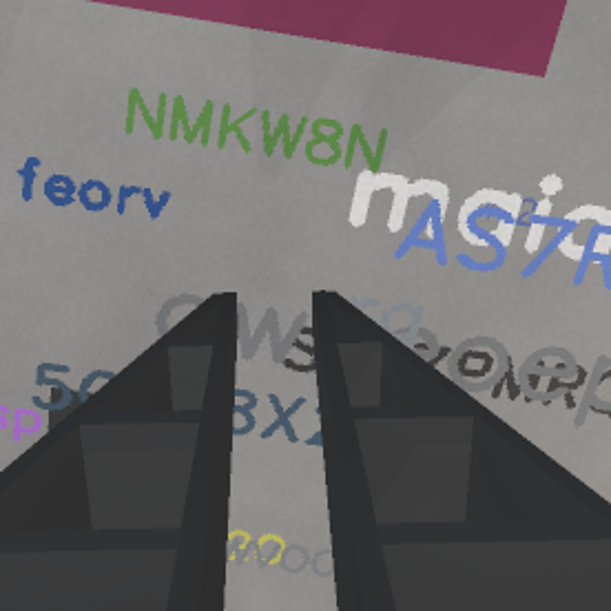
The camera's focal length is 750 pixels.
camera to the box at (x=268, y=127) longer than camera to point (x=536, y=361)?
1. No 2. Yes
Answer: 1.
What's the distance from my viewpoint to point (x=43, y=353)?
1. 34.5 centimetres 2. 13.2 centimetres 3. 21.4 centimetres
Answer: 2.
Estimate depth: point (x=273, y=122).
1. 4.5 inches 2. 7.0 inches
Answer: 1.
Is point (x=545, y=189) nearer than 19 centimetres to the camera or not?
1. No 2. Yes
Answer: 2.
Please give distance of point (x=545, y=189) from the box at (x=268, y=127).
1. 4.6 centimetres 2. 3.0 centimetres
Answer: 1.
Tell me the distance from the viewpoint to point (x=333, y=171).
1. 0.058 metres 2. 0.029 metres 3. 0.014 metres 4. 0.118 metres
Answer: 4.
